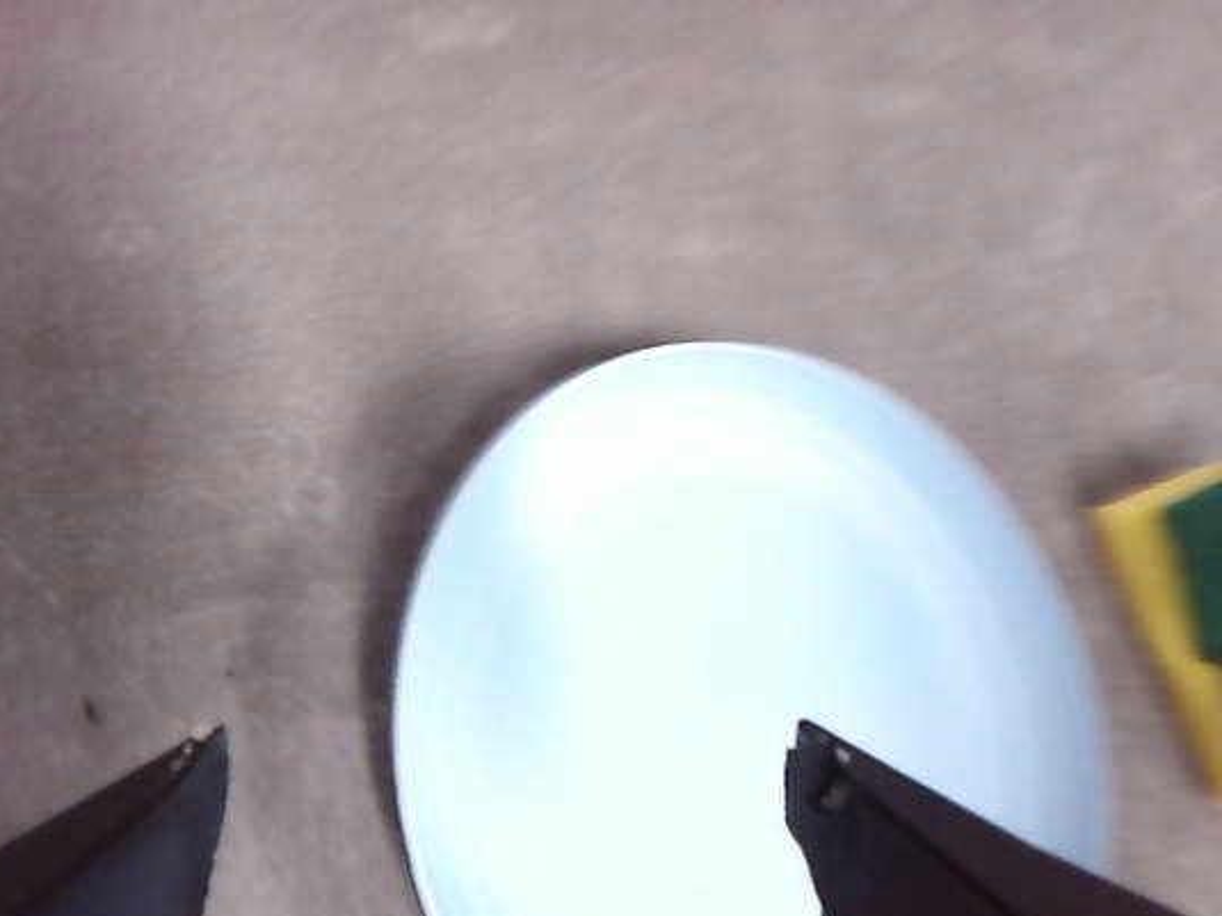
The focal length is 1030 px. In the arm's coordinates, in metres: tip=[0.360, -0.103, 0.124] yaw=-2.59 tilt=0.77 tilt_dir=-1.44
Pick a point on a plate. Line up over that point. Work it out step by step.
Plate: at (743, 688)
Spot straight below the gripper: (328, 821)
Gap right in the picture ≈ 0.106 m
Gap up in the picture ≈ 0.035 m
Picture right, in the arm's axes = (cos(yaw), sin(yaw)) = (cos(-2.59), sin(-2.59)) = (-0.852, -0.524)
Picture up, in the arm's axes = (-sin(yaw), cos(yaw)) = (0.524, -0.852)
Move = gap right · picture right + gap up · picture up = 0.106 · (-0.852, -0.524) + 0.035 · (0.524, -0.852) = (-0.072, -0.085) m
Target = tip + move = (0.360, -0.103) + (-0.072, -0.085) = (0.288, -0.188) m
Distance to move = √((-0.072)² + (-0.085)²) = 0.111 m
Already lined up (within 0.02 m)? 0.111 ≥ 0.02, so no
